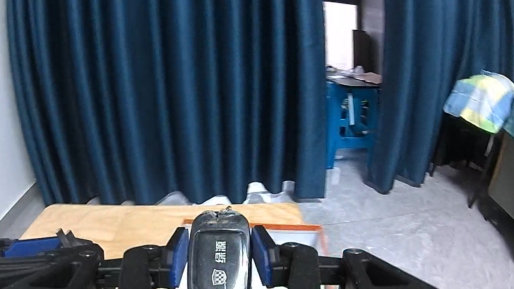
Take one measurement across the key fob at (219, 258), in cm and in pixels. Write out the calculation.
Physical span ≈ 2.6 cm
Endpoints: (188, 258), (250, 258)
Apparent span = 250 − 188 = 62 px
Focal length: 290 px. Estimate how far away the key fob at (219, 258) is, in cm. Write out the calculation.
Distance = focal length × physical span ÷ apparent span = 290 × 2.6 ÷ 62 = 12.2 cm
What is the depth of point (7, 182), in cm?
112.6
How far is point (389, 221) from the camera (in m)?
1.006
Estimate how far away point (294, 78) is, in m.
1.005
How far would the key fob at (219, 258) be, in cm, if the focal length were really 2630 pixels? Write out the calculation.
Distance = focal length × physical span ÷ apparent span = 2630 × 2.6 ÷ 62 = 110.3 cm
